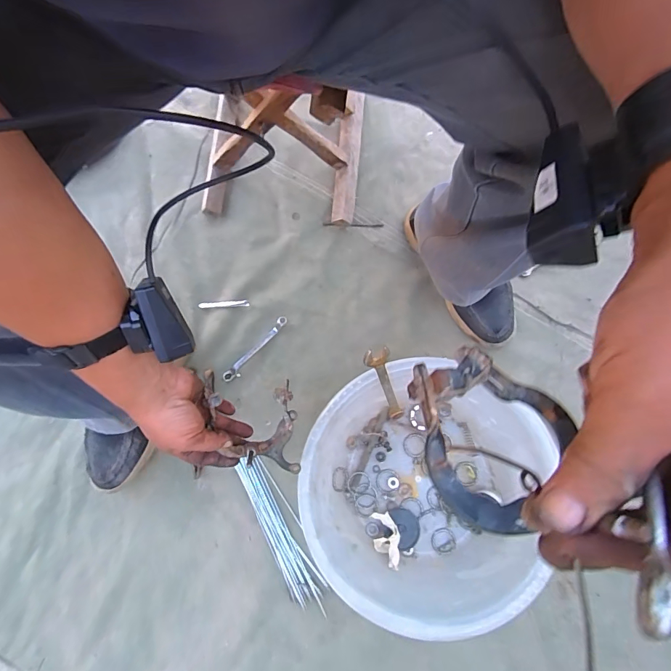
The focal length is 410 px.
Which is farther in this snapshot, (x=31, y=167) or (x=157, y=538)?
(x=157, y=538)

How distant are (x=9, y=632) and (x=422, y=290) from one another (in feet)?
2.636

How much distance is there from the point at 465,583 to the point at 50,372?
1.888 ft

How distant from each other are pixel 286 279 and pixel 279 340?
10.8 centimetres

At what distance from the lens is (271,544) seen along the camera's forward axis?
1.998 feet

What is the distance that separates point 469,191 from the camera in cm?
43.2

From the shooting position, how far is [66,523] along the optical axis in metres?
0.622

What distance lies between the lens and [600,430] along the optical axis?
0.146m

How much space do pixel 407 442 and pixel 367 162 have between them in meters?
0.494

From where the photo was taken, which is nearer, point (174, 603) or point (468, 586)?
point (468, 586)

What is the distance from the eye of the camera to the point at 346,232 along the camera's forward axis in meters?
0.717

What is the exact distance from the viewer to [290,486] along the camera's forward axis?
0.627m

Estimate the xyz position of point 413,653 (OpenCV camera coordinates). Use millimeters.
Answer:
(112, 455, 582)

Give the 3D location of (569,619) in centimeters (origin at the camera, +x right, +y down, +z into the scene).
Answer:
(33.7, 40.8, 58.4)

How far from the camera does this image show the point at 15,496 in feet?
2.024

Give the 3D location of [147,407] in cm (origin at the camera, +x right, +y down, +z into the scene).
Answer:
(-17.9, 6.9, 38.6)

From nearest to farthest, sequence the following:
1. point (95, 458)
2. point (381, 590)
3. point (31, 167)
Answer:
1. point (31, 167)
2. point (381, 590)
3. point (95, 458)

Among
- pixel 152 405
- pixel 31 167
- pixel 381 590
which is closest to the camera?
pixel 31 167

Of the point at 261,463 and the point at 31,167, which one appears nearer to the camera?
the point at 31,167

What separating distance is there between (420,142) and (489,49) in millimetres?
518

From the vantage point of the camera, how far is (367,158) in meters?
0.733

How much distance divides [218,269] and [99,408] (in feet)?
0.999

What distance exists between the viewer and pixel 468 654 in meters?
0.579
